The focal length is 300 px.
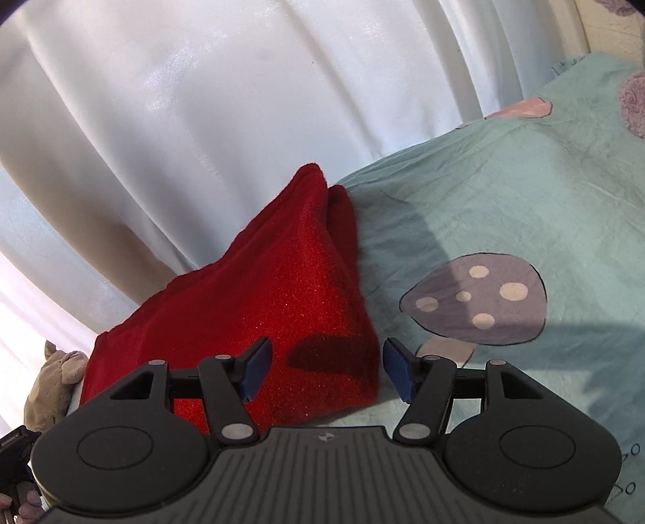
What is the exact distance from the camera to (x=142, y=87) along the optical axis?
284 mm

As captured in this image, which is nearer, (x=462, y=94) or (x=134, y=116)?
(x=134, y=116)

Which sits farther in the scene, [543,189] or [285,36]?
[285,36]

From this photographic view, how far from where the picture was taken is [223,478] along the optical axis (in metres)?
0.043

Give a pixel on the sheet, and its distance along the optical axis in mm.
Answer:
(503,209), 226 mm

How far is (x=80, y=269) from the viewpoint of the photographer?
43.0 cm

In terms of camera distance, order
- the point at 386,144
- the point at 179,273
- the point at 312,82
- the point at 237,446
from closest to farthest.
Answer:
the point at 237,446
the point at 312,82
the point at 386,144
the point at 179,273

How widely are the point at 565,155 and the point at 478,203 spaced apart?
10.9 centimetres

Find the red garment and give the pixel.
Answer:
[266,306]

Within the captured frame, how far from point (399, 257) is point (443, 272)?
4.6 centimetres

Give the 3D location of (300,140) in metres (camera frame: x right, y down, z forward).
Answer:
(-0.037, -0.190, 0.393)

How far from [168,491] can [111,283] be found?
1.802ft

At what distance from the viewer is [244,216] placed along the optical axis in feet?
1.502

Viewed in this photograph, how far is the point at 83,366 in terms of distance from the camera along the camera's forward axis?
530 millimetres

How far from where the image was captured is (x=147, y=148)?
1.118 ft

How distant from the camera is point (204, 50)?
27.8 cm

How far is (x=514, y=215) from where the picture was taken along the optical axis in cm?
21.6

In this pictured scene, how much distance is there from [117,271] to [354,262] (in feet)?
1.423

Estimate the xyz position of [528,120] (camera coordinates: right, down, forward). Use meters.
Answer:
(0.237, -0.182, 0.262)
